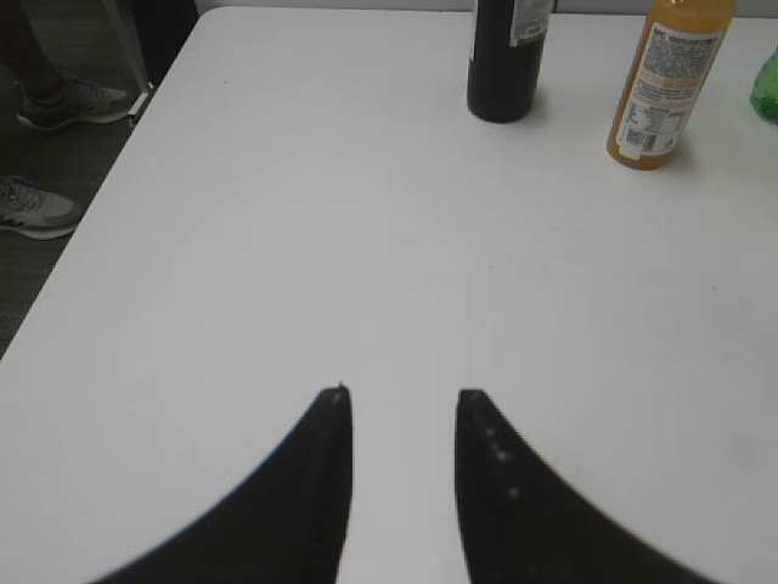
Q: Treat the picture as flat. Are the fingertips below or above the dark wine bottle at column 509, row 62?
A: below
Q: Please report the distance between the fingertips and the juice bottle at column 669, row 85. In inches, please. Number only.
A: 15.4
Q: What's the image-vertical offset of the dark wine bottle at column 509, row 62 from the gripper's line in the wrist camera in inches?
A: 2.2 up
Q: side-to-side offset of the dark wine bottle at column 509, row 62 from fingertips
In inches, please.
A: 3.6 to the right
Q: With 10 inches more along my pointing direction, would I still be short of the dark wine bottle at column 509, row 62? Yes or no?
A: yes
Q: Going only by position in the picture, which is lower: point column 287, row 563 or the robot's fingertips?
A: point column 287, row 563
